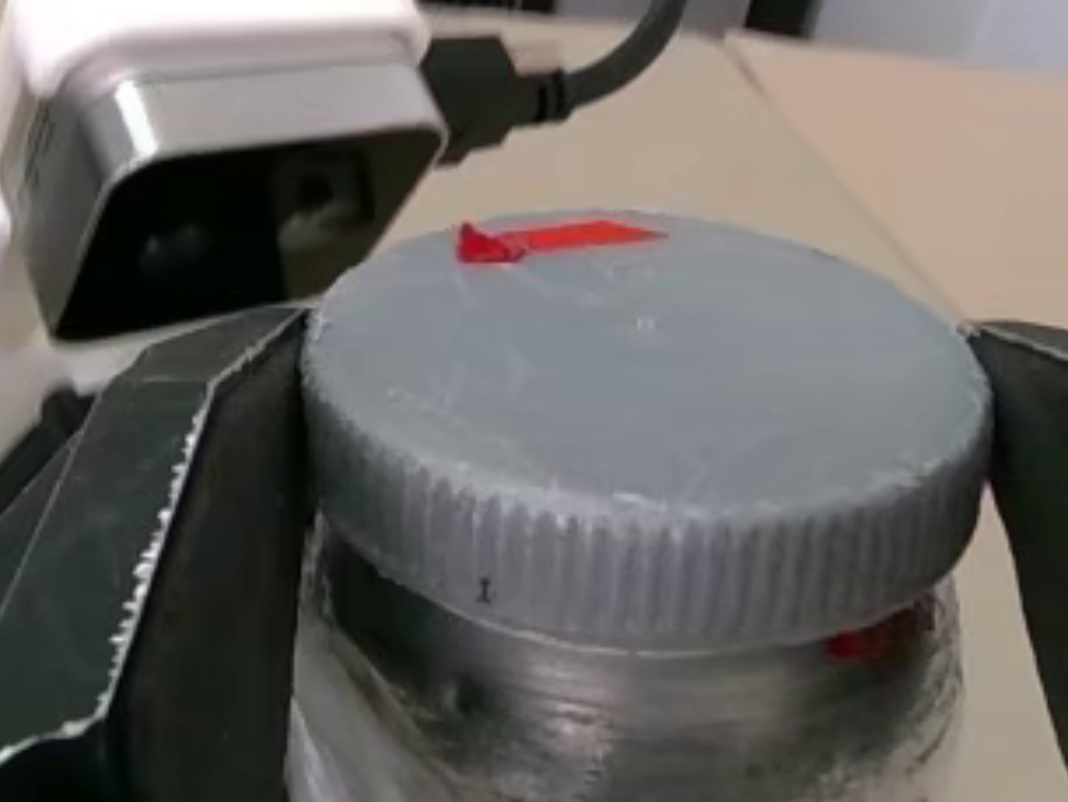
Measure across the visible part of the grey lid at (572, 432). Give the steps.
Physical span ≈ 4.5 cm
Opposite edges: (309, 432), (989, 432)
Apparent span = 989 - 309 = 680 px
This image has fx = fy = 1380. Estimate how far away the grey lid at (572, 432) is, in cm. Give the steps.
Depth = focal length * physical span / apparent span = 1380 * 4.5 / 680 = 9.1 cm
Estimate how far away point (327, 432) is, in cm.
9.0
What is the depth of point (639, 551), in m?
0.079
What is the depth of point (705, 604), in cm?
8.0
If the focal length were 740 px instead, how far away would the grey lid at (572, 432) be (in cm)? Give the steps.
Depth = focal length * physical span / apparent span = 740 * 4.5 / 680 = 4.9 cm
